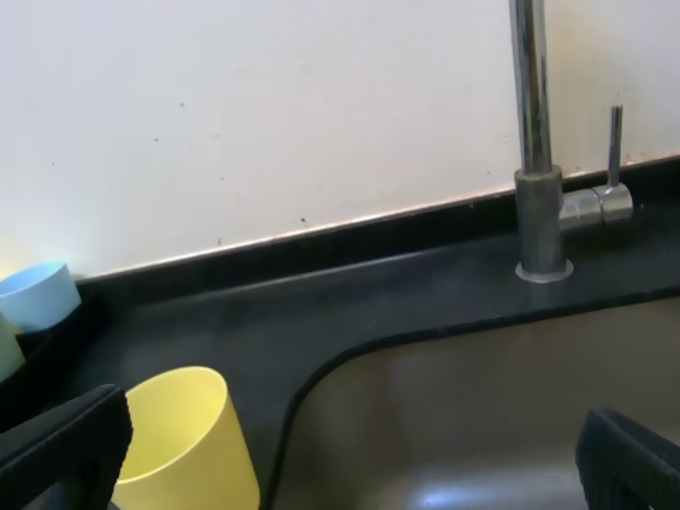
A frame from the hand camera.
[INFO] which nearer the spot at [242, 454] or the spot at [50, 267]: The spot at [242, 454]
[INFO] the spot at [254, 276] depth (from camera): 51.8 centimetres
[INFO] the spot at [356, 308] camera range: 43.2 centimetres
